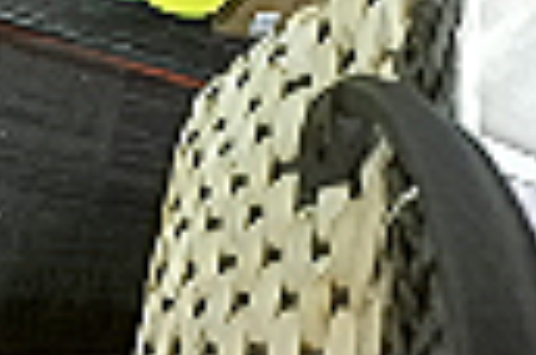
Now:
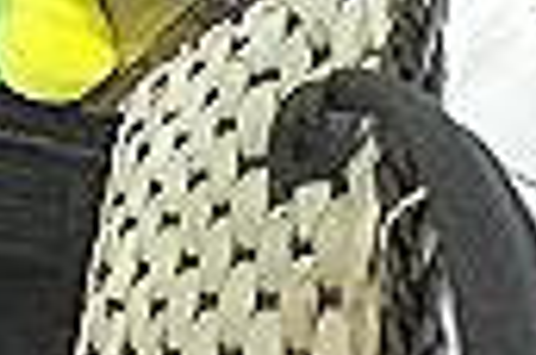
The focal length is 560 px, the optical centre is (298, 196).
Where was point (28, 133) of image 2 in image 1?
[160, 60]
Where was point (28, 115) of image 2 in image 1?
[157, 44]
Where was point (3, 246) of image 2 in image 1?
[133, 176]
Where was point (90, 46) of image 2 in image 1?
out of view
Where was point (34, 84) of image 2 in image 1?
out of view
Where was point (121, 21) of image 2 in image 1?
out of view
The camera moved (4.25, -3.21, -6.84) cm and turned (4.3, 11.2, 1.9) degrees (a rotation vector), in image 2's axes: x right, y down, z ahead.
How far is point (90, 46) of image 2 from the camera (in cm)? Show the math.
In image 1: out of view, so can't triangulate
Depth by eye ≈ 59.1 cm
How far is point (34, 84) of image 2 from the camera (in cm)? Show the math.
In image 1: out of view, so can't triangulate
Depth by eye ≈ 58.9 cm
